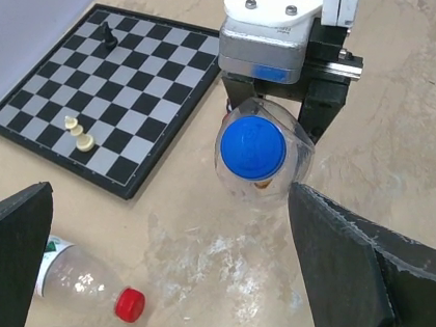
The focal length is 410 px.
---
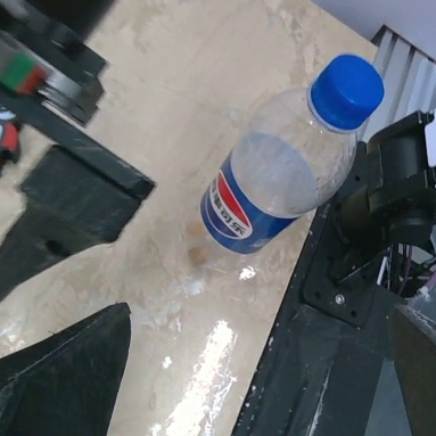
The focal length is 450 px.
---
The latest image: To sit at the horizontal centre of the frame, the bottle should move left.
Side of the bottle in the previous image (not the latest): left.
